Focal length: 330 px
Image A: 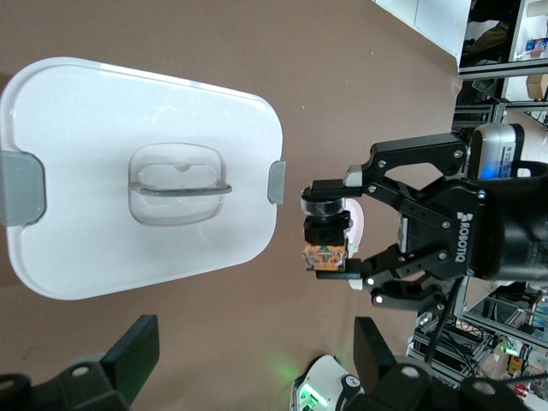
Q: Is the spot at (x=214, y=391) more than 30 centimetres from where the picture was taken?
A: Yes
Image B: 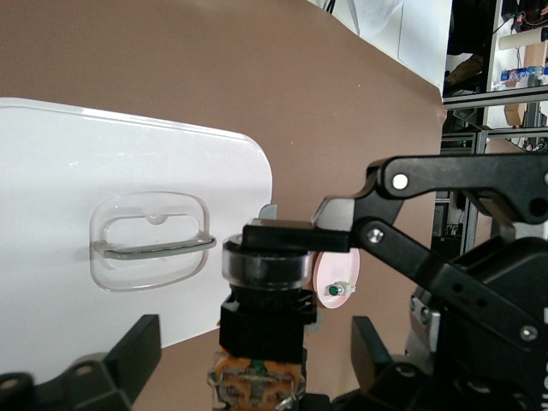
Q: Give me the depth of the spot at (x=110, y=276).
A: 30.2 centimetres
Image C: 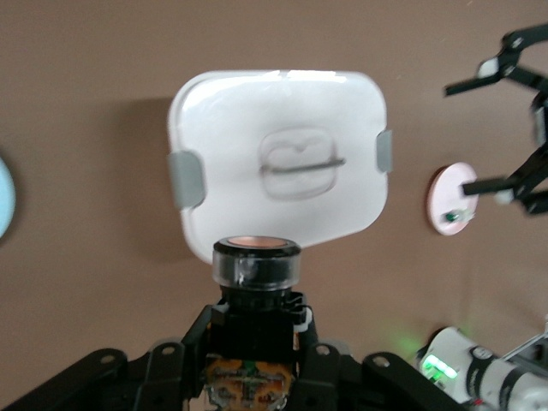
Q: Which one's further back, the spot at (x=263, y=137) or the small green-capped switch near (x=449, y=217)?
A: The small green-capped switch near (x=449, y=217)
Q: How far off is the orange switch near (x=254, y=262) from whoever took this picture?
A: 12.4 centimetres
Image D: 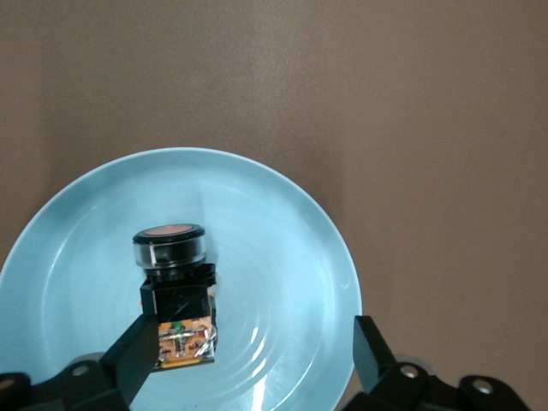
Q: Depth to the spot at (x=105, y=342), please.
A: 18.0 centimetres
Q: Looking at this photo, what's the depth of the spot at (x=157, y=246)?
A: 15.5 centimetres
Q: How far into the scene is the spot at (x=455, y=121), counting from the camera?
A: 20.5 centimetres
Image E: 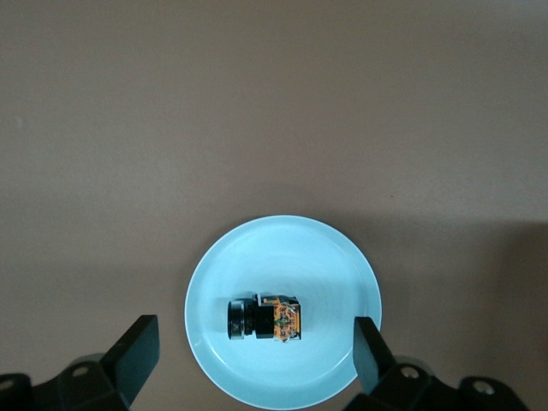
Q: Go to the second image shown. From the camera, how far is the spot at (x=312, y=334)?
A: 80.1 centimetres
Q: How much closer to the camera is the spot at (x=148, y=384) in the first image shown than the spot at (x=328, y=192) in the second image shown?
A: 19.1 centimetres
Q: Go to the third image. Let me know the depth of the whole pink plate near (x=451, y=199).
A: 84.2 centimetres
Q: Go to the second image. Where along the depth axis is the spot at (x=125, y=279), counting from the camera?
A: 31.3 centimetres
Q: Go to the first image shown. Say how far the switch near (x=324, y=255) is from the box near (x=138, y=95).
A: 24.6 centimetres
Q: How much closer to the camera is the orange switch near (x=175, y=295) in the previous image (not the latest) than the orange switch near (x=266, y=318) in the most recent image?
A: 14.1 centimetres
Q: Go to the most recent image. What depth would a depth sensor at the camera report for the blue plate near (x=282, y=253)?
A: 32.3 centimetres
